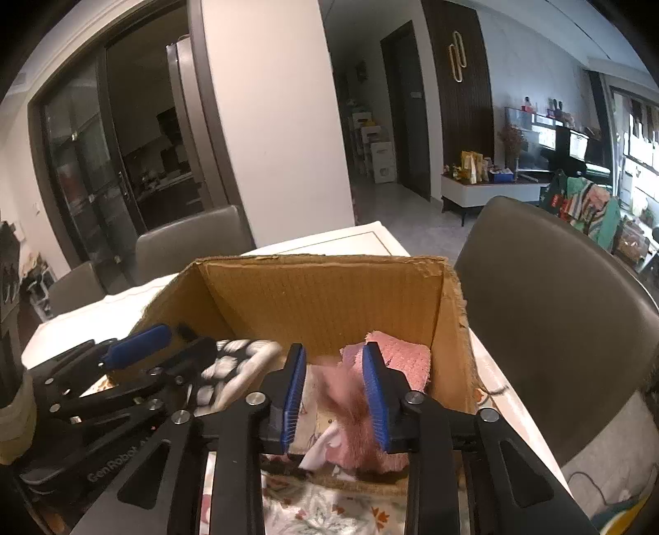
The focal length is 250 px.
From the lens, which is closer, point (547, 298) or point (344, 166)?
point (547, 298)

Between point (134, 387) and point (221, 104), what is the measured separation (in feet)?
4.41

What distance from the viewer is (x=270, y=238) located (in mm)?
1409

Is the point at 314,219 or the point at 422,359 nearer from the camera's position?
the point at 422,359

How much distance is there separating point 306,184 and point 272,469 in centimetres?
128.7

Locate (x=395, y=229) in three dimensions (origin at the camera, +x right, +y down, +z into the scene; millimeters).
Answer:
(554, -485, 2176)

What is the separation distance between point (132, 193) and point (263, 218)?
35.69 inches

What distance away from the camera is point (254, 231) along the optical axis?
1.37m

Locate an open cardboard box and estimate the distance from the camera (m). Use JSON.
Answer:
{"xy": [321, 296], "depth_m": 0.210}

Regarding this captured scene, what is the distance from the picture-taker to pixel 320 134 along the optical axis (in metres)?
1.12

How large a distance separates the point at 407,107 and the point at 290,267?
120.99 inches

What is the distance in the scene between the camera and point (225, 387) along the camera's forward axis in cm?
15.1

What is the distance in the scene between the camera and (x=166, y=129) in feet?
7.82

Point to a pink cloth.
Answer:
[351,398]

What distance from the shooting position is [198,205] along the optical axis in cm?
293.2

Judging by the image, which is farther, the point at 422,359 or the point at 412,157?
the point at 412,157

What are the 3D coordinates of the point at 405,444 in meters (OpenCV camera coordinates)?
(0.022, 0.049, 0.064)

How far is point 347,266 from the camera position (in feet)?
0.61

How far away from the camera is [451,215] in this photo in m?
2.25
